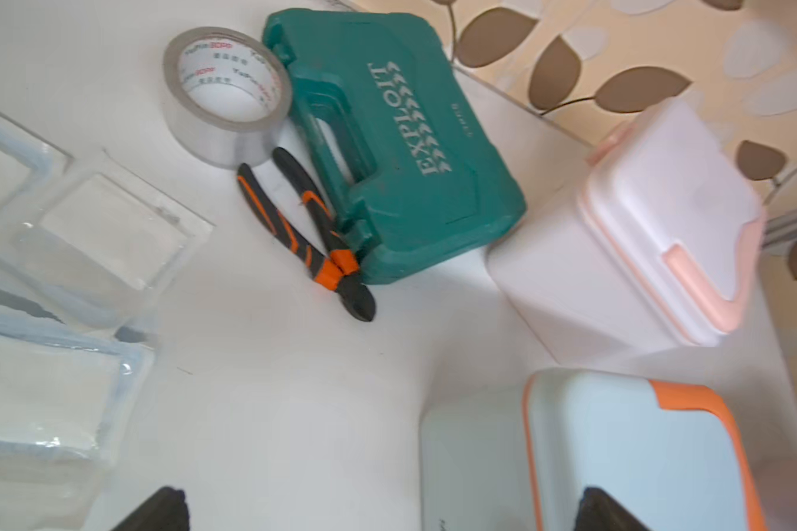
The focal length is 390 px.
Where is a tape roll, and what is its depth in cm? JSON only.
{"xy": [217, 60], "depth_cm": 33.4}
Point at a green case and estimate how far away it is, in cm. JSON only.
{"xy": [429, 198], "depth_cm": 34.1}
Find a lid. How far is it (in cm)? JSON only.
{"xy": [673, 205], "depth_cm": 31.1}
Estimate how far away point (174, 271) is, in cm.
28.5
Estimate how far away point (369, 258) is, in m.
0.310
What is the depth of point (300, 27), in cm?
34.3
